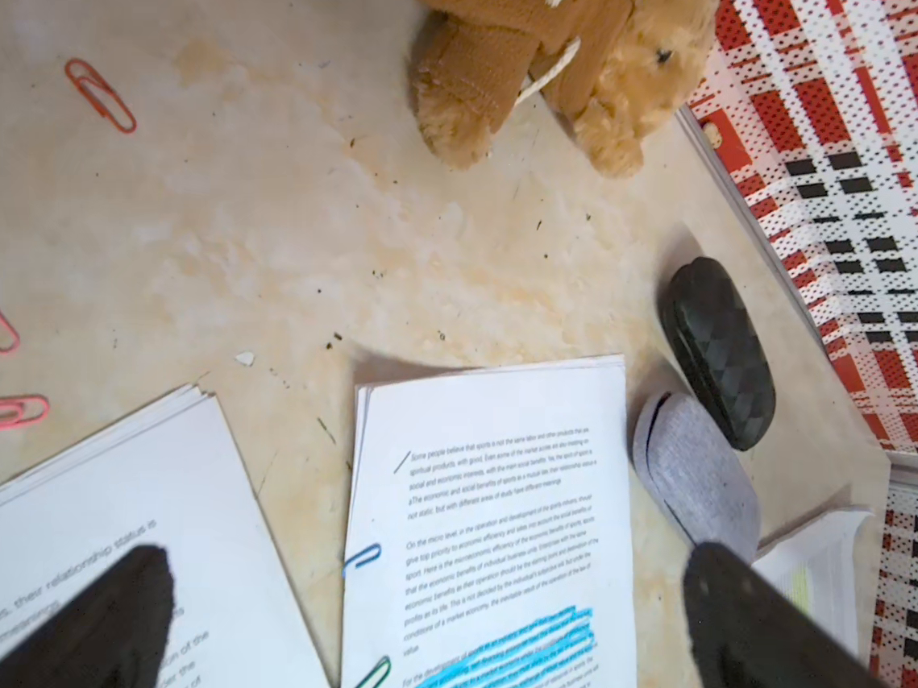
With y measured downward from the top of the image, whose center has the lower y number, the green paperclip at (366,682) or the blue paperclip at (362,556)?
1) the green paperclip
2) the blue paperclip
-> 2) the blue paperclip
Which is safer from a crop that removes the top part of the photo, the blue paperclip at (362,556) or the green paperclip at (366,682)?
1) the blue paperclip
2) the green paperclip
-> 2) the green paperclip
